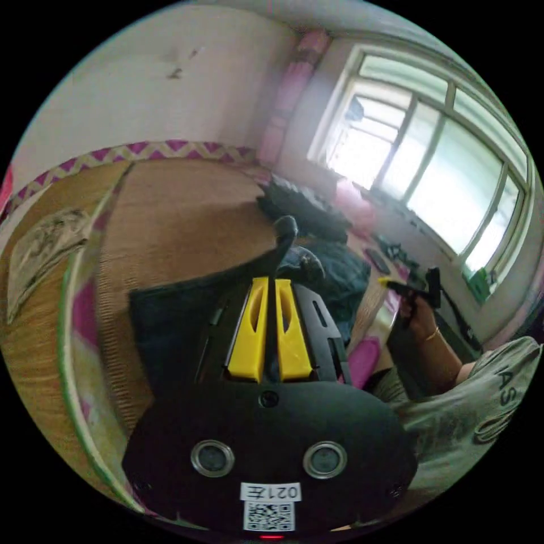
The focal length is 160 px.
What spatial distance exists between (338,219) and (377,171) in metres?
1.069

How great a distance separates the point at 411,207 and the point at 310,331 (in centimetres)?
164.1

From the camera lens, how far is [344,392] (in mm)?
47

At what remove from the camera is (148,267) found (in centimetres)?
31.5

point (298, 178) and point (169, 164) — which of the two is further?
point (298, 178)

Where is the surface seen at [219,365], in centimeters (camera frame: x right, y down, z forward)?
(-2.4, 3.9, 6.2)

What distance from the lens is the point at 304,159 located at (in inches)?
53.10

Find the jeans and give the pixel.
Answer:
(286, 232)

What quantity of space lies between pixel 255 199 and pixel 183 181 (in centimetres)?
44.6

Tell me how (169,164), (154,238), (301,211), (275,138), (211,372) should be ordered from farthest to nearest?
(275,138) → (169,164) → (301,211) → (154,238) → (211,372)

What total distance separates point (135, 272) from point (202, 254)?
0.594 feet

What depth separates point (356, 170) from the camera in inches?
47.94

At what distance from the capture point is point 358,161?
3.839 feet

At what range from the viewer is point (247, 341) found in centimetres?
7.4

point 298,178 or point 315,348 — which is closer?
point 315,348

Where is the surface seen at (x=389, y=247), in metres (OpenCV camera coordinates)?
(0.826, -0.209, 0.971)

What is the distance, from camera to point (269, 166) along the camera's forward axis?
1573 millimetres

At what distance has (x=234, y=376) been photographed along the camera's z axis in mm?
60
